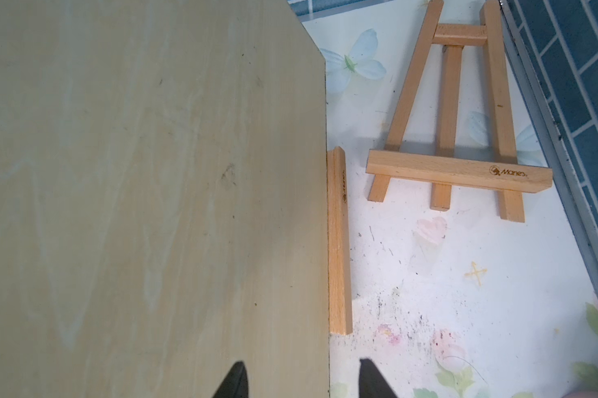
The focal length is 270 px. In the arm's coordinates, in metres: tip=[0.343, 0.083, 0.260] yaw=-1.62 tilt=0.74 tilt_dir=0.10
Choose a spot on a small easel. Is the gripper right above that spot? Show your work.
Small easel: at (513, 179)
Spot straight below the gripper: (324, 322)
Gap right in the image ≈ 0.209 m
Gap up in the image ≈ 0.140 m
Image right, in the arm's axes = (cos(yaw), sin(yaw)) = (cos(-1.62), sin(-1.62)) = (-0.049, -0.999)
Image up, in the arm's axes = (-sin(yaw), cos(yaw)) = (0.999, -0.049)
Move = gap right × image right + gap up × image up = 0.209 × (-0.049, -0.999) + 0.140 × (0.999, -0.049) = (0.130, -0.216) m
Goal = tip + move = (0.343, 0.083) + (0.130, -0.216) = (0.473, -0.133) m
Length of the move = √(0.130² + (-0.216)²) = 0.252 m
Lined up (within 0.02 m)? 0.252 ≥ 0.02, so no
